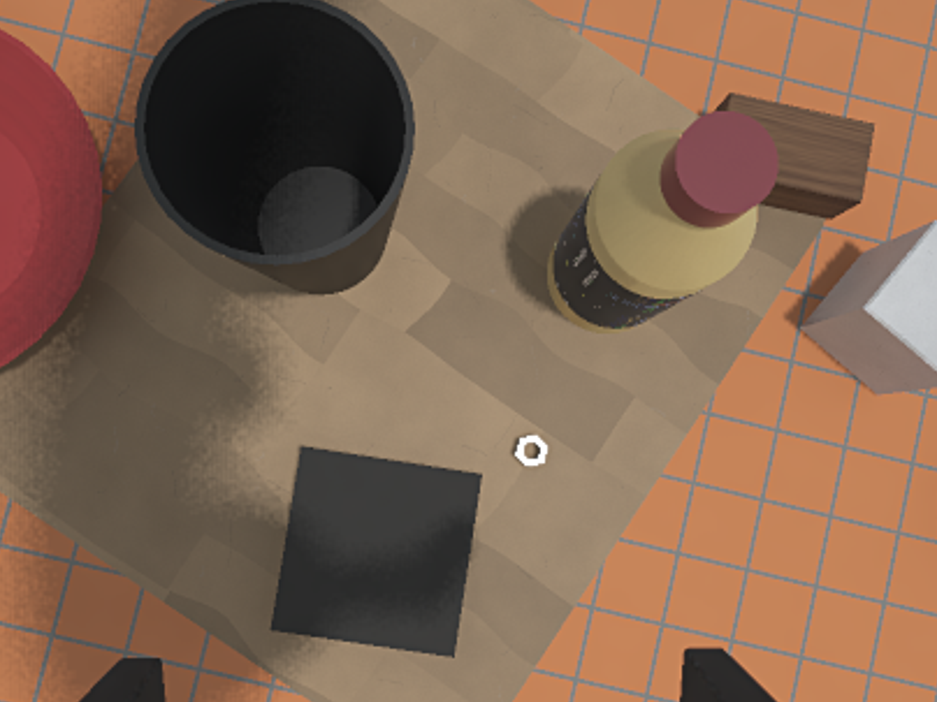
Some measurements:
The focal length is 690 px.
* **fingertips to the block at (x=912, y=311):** 198 mm right; 71 mm up; 148 mm forward
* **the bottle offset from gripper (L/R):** 75 mm right
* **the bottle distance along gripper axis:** 92 mm
